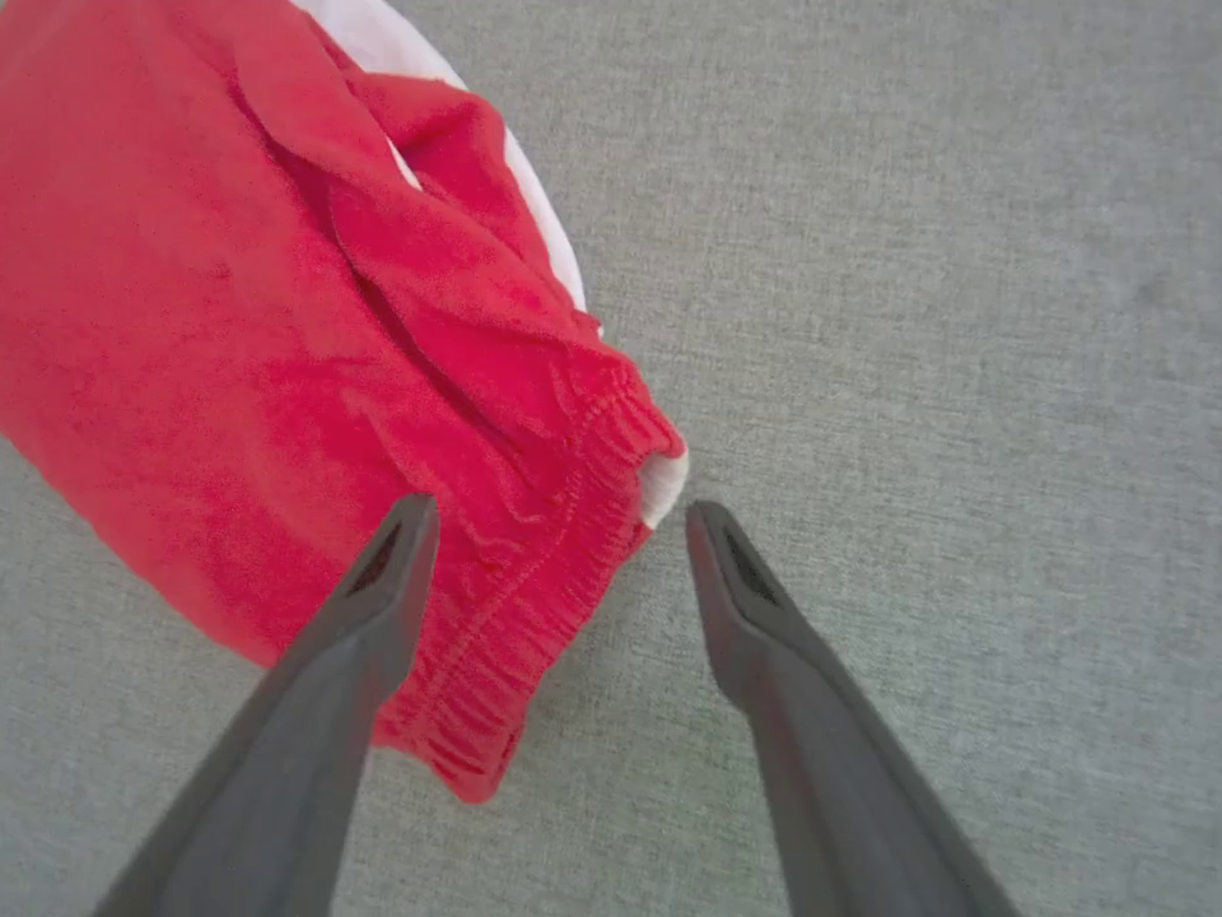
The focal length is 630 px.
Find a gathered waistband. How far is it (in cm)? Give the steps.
Position in the image: (539, 573)
Edges: (430, 764), (649, 399)
Span in pixels = √((649 - 430)² + (764 - 399)²) = 426 px
Actual span ≈ 8.3 cm
Distance = focal length × actual span / span in pixels = 630 × 8.3 / 426 = 12.3 cm
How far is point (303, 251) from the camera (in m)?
0.147
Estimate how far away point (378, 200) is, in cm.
13.9
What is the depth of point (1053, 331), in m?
0.134
